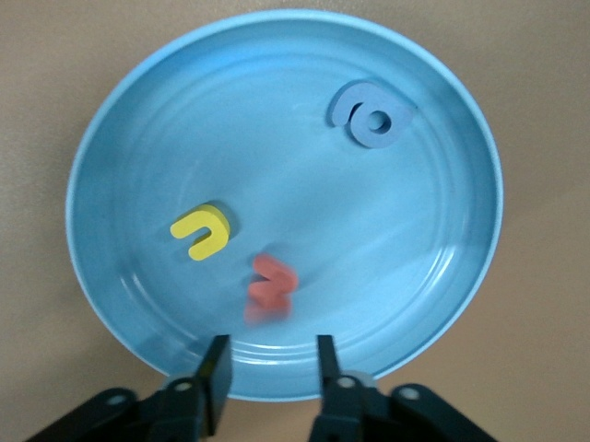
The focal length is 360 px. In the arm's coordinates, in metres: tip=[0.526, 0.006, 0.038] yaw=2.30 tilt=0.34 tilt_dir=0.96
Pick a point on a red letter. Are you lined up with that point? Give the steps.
Red letter: pixel (270, 287)
Going straight down, the gripper lands at: (271, 301)
Gap right in the picture ~ 0.000 m
Gap up in the picture ~ 0.009 m
Picture right, in the arm's axes = (cos(yaw), sin(yaw)) = (cos(2.30), sin(2.30)) = (-0.666, 0.746)
Picture up, in the arm's axes = (-sin(yaw), cos(yaw)) = (-0.746, -0.666)
Move = gap right * picture right + gap up * picture up = 0.000 * (-0.666, 0.746) + 0.009 * (-0.746, -0.666) = (-0.007, -0.006) m
Target = tip + move = (0.526, 0.006) + (-0.007, -0.006) = (0.519, 0.000) m
Length of the move = sqrt((-0.007)**2 + (-0.006)**2) = 0.009 m
Lined up (within 0.02 m)? 0.009 < 0.02, so yes
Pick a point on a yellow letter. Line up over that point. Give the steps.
Yellow letter: pixel (218, 226)
Going straight down, the gripper lands at: (271, 301)
Gap right in the picture ~ -0.024 m
Gap up in the picture ~ 0.048 m
Picture right, in the arm's axes = (cos(yaw), sin(yaw)) = (cos(2.30), sin(2.30)) = (-0.666, 0.746)
Picture up, in the arm's axes = (-sin(yaw), cos(yaw)) = (-0.746, -0.666)
Move = gap right * picture right + gap up * picture up = -0.024 * (-0.666, 0.746) + 0.048 * (-0.746, -0.666) = (-0.020, -0.050) m
Target = tip + move = (0.526, 0.006) + (-0.020, -0.050) = (0.506, -0.044) m
Length of the move = sqrt((-0.020)**2 + (-0.050)**2) = 0.054 m
Lined up before moving (within 0.02 m)? 0.054 >= 0.02, so no
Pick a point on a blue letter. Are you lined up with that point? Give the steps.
Blue letter: pixel (371, 115)
Going straight down, the gripper lands at: (271, 301)
Gap right in the picture ~ 0.049 m
Gap up in the picture ~ 0.098 m
Picture right, in the arm's axes = (cos(yaw), sin(yaw)) = (cos(2.30), sin(2.30)) = (-0.666, 0.746)
Picture up, in the arm's axes = (-sin(yaw), cos(yaw)) = (-0.746, -0.666)
Move = gap right * picture right + gap up * picture up = 0.049 * (-0.666, 0.746) + 0.098 * (-0.746, -0.666) = (-0.106, -0.029) m
Target = tip + move = (0.526, 0.006) + (-0.106, -0.029) = (0.420, -0.023) m
Length of the move = sqrt((-0.106)**2 + (-0.029)**2) = 0.110 m
Lined up (within 0.02 m)? 0.110 >= 0.02, so no
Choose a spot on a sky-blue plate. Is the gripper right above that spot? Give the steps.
Sky-blue plate: pixel (139, 137)
Going straight down, the gripper lands at: (271, 301)
Gap right in the picture ~ -0.051 m
Gap up in the picture ~ 0.093 m
Picture right, in the arm's axes = (cos(yaw), sin(yaw)) = (cos(2.30), sin(2.30)) = (-0.666, 0.746)
Picture up, in the arm's axes = (-sin(yaw), cos(yaw)) = (-0.746, -0.666)
Move = gap right * picture right + gap up * picture up = -0.051 * (-0.666, 0.746) + 0.093 * (-0.746, -0.666) = (-0.035, -0.100) m
Target = tip + move = (0.526, 0.006) + (-0.035, -0.100) = (0.491, -0.094) m
Length of the move = sqrt((-0.035)**2 + (-0.100)**2) = 0.106 m
Lined up (within 0.02 m)? 0.106 >= 0.02, so no
